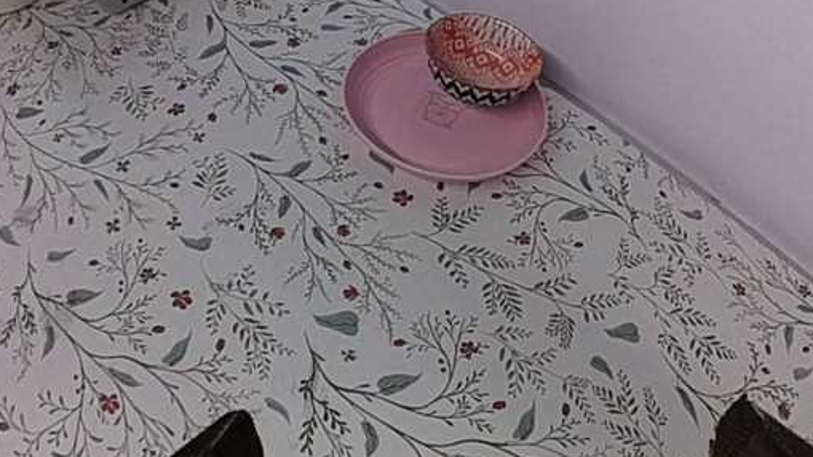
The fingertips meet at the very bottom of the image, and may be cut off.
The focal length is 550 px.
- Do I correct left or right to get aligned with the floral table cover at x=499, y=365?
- right
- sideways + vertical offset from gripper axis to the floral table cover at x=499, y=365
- 0.013 meters right, 0.207 meters down
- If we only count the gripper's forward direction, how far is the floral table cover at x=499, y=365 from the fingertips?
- about 0.221 meters
